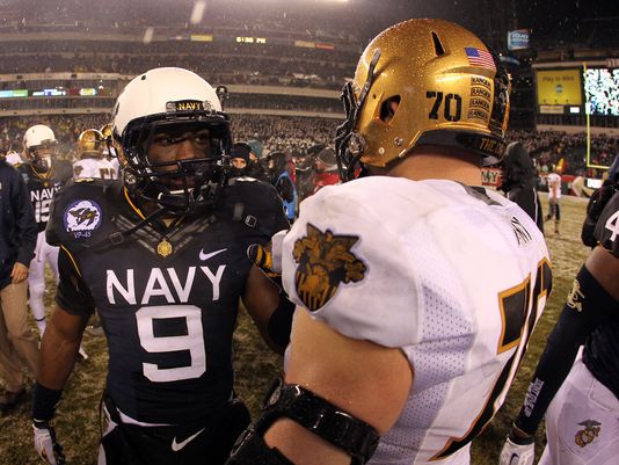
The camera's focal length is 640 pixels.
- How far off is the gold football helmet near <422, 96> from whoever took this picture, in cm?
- Around 107.4 centimetres.
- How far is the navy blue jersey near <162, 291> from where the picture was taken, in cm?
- About 136.8 centimetres from the camera.
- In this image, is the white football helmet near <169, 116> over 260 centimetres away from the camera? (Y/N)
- N
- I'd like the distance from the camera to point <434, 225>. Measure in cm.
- Estimated at 87.4 centimetres.
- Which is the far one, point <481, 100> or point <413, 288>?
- Looks like point <481, 100>.
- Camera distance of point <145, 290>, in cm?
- It's about 136.7 centimetres away.
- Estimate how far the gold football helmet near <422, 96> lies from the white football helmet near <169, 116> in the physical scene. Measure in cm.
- It comes to 60.2 centimetres.
